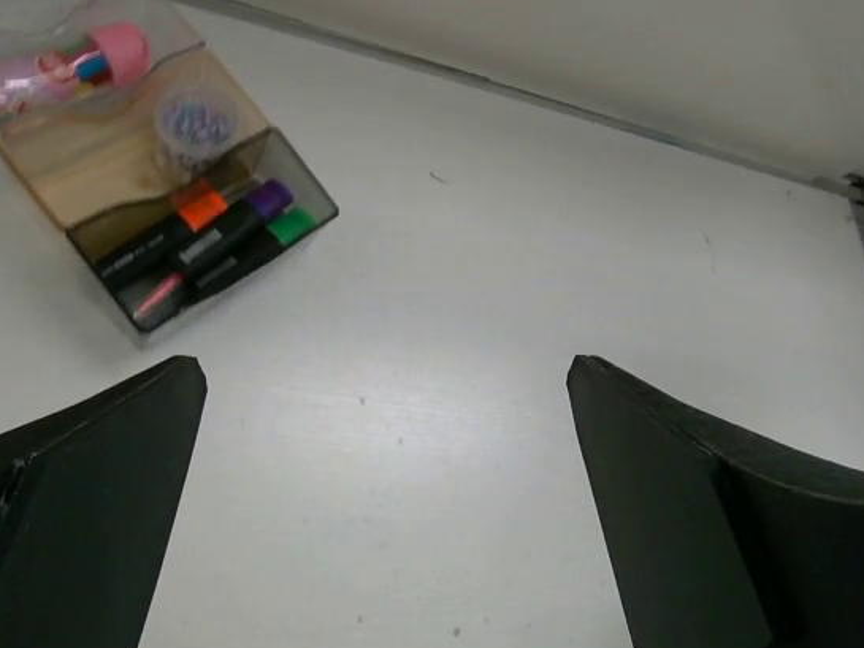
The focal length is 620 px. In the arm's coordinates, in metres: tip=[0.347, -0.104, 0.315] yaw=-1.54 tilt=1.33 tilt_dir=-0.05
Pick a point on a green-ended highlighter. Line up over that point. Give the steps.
Green-ended highlighter: at (179, 290)
Spot straight below the gripper: (241, 505)
Offset right in the image ≈ -0.059 m
Offset up in the image ≈ 0.136 m
Image right, in the arm's axes = (cos(yaw), sin(yaw)) = (cos(-1.54), sin(-1.54)) = (0.031, -1.000)
Image up, in the arm's axes = (-sin(yaw), cos(yaw)) = (1.000, 0.031)
Move = offset right × image right + offset up × image up = -0.059 × (0.031, -1.000) + 0.136 × (1.000, 0.031) = (0.134, 0.063) m
Target = tip + move = (0.347, -0.104) + (0.134, 0.063) = (0.481, -0.041) m
Length of the move = √(0.134² + 0.063²) = 0.148 m
Lined up before the move (within 0.02 m)? 0.148 ≥ 0.02, so no
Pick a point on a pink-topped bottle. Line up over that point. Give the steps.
Pink-topped bottle: at (110, 54)
Spot straight below the gripper: (241, 505)
Offset right in the image ≈ -0.133 m
Offset up in the image ≈ 0.301 m
Image right, in the arm's axes = (cos(yaw), sin(yaw)) = (cos(-1.54), sin(-1.54)) = (0.031, -1.000)
Image up, in the arm's axes = (-sin(yaw), cos(yaw)) = (1.000, 0.031)
Move = offset right × image right + offset up × image up = -0.133 × (0.031, -1.000) + 0.301 × (1.000, 0.031) = (0.297, 0.142) m
Target = tip + move = (0.347, -0.104) + (0.297, 0.142) = (0.644, 0.038) m
Length of the move = √(0.297² + 0.142²) = 0.329 m
Lined up before the move (within 0.02 m)? 0.329 ≥ 0.02, so no
